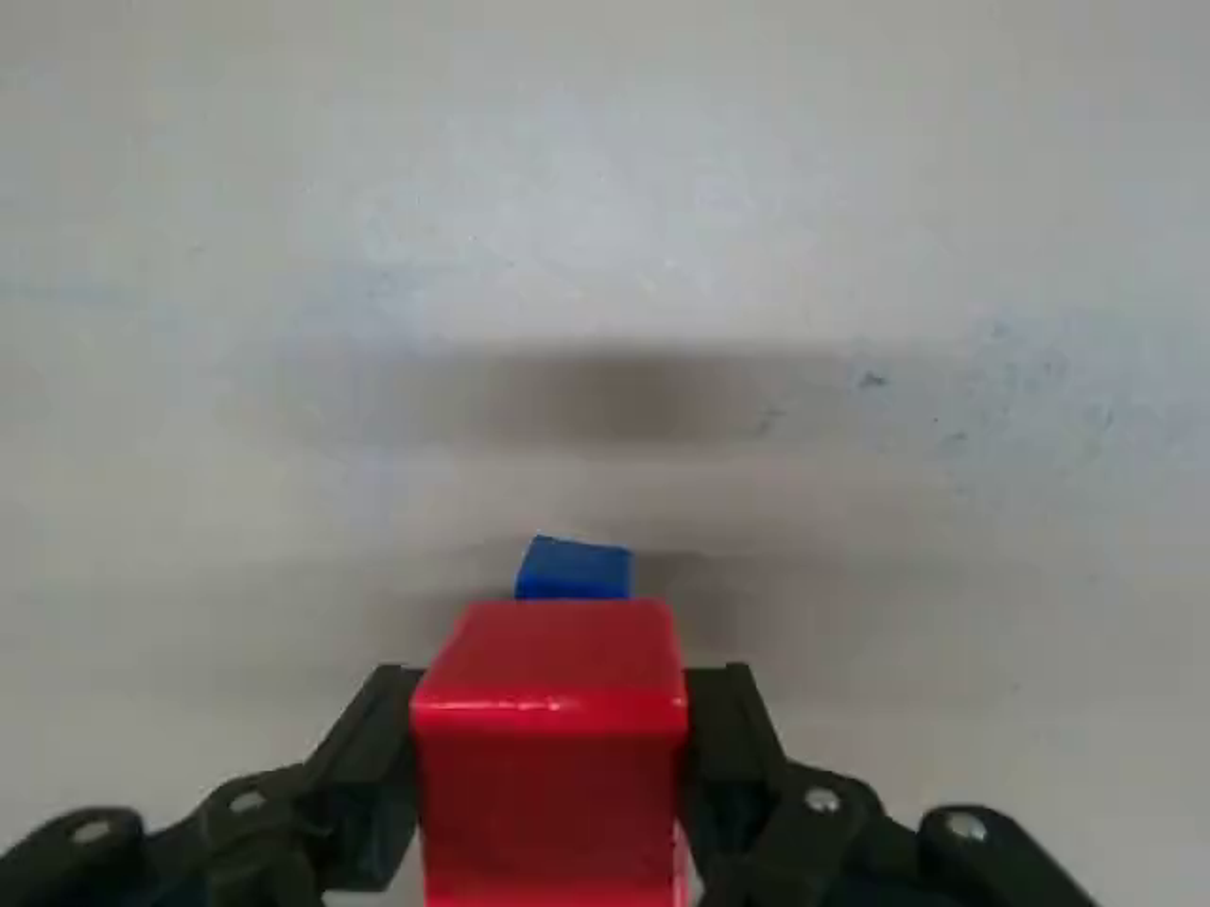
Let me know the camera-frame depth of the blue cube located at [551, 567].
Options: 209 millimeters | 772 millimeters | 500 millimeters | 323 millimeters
209 millimeters
